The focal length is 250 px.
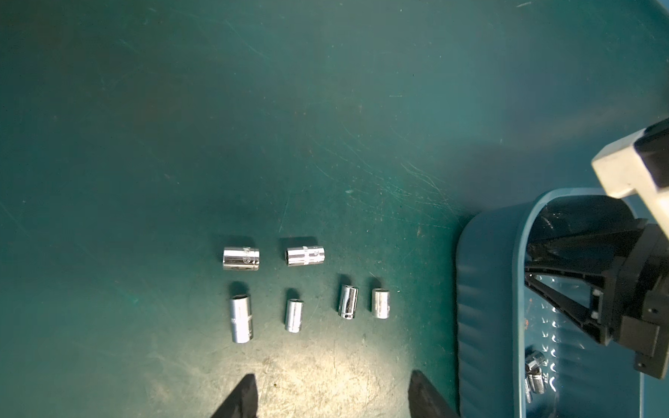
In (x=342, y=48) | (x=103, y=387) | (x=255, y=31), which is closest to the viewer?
(x=103, y=387)

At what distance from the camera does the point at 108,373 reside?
0.433 feet

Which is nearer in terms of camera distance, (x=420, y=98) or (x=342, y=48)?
(x=342, y=48)

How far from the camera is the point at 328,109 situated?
0.18 m

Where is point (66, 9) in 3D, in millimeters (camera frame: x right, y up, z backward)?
(-137, 95, -134)

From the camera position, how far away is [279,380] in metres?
0.16

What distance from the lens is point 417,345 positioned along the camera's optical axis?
204 mm

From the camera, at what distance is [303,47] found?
17.8 centimetres

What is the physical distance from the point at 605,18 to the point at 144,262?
1.737ft

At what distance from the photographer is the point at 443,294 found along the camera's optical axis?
8.48 inches

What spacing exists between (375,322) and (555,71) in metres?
0.32

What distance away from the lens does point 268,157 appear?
167 millimetres

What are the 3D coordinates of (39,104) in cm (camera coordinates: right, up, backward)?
(-14.7, 4.9, -12.8)

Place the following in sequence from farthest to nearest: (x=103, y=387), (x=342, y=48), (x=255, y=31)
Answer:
(x=342, y=48) → (x=255, y=31) → (x=103, y=387)

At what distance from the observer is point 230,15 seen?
0.16 m

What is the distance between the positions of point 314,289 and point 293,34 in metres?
0.16

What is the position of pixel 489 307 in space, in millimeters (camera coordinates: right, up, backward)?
(114, -68, -181)

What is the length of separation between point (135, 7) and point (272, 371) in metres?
0.22

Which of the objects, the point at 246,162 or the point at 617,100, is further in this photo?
the point at 617,100

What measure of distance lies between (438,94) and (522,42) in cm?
12.7

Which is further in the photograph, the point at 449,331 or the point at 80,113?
the point at 449,331

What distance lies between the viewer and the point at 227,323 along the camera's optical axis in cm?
15.4

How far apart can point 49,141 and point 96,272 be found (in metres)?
0.07
